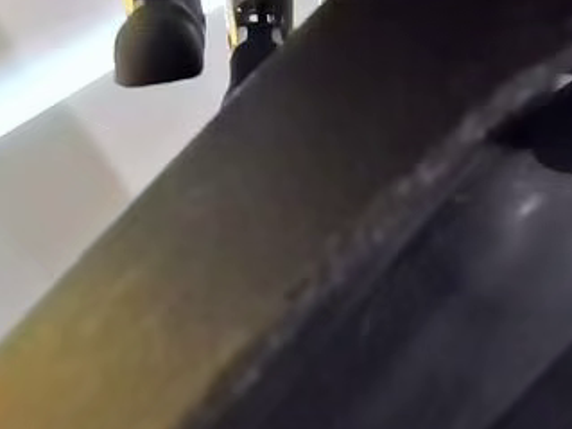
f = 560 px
is pixel x=103, y=392 further away than 16 centimeters from cam
Answer in JSON.
Answer:
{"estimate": false}
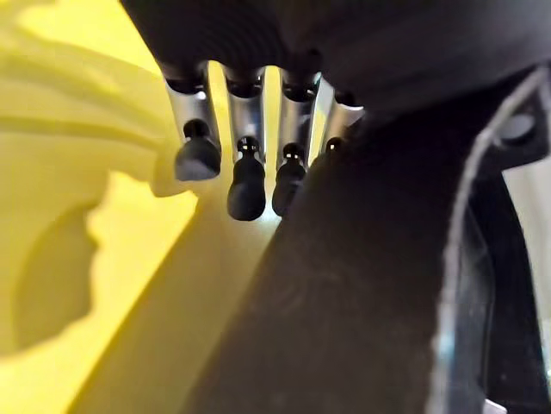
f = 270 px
is pixel x=86, y=211 further away than 4.2 centimeters from cam
Answer in JSON.
Answer:
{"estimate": true}
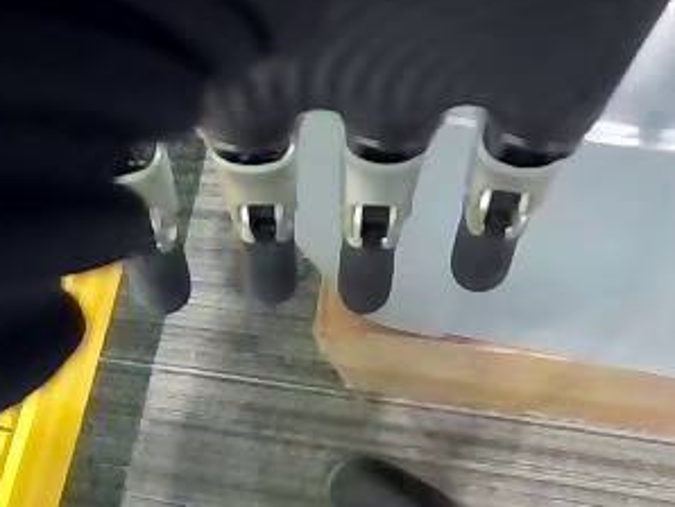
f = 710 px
is pixel x=583, y=259 further away than 61 centimeters from cam
Answer in JSON.
Answer:
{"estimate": false}
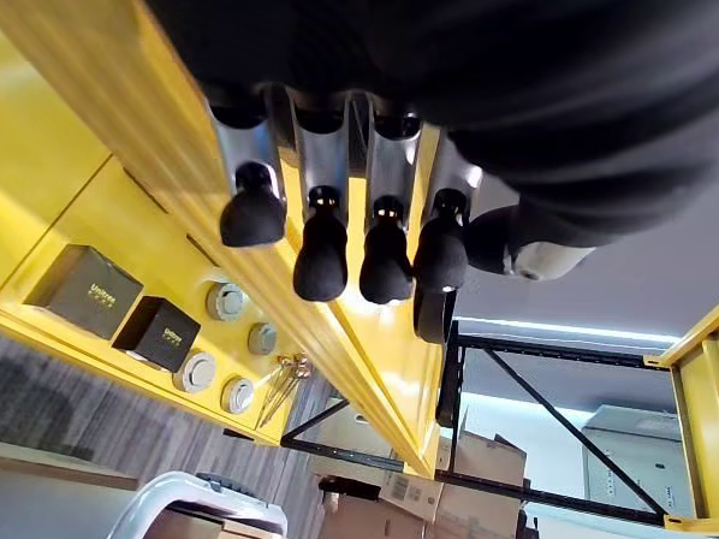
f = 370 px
is pixel x=224, y=351 further away than 200 centimeters from cam
Answer in JSON.
Answer:
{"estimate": false}
